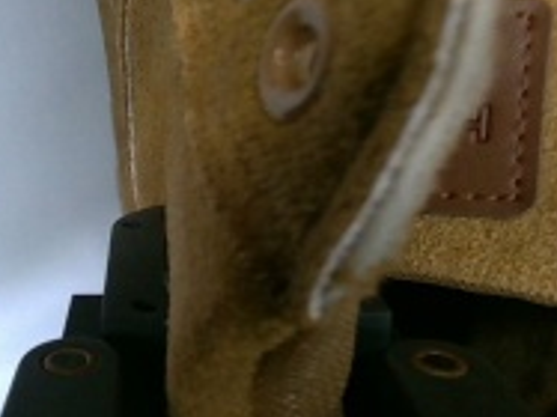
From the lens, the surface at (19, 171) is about 18 centimeters away.
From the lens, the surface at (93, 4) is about 18 centimeters away.
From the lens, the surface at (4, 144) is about 18 centimeters away.
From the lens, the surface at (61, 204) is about 19 centimeters away.
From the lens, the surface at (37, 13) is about 17 centimeters away.
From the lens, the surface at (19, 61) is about 17 centimeters away.
